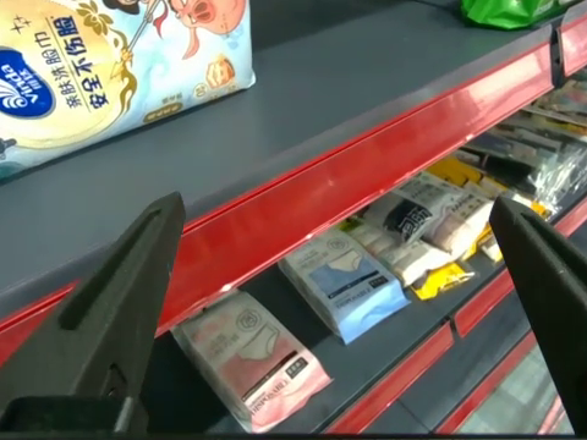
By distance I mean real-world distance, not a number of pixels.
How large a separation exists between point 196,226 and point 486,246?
0.601 metres

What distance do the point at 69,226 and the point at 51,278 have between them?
1.17 inches

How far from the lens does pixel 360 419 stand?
52.8 centimetres

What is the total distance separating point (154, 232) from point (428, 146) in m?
0.203

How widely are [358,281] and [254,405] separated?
0.745ft

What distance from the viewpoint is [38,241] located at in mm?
187

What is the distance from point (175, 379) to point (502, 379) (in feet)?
2.471

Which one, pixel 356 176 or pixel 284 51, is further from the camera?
pixel 284 51

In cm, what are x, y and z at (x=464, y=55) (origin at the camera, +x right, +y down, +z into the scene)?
(12.6, -12.2, 29.4)

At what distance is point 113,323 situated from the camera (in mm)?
84

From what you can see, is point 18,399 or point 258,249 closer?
point 18,399

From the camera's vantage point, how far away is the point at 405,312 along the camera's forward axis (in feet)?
1.987

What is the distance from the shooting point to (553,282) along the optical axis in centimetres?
9.4

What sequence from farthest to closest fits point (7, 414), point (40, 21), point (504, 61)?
1. point (504, 61)
2. point (40, 21)
3. point (7, 414)

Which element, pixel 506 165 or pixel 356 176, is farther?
pixel 506 165

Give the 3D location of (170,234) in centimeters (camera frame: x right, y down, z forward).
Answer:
(-3.7, 0.4, 12.0)

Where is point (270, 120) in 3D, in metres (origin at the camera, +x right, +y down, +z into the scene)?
(-0.014, -0.060, 0.243)

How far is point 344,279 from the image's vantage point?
23.89 inches

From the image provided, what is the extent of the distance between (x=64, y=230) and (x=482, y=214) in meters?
0.617

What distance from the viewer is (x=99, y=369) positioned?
0.253 feet

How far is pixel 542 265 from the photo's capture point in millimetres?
99

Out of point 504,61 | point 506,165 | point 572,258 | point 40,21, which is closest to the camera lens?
point 572,258

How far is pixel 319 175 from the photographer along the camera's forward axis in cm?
22.1
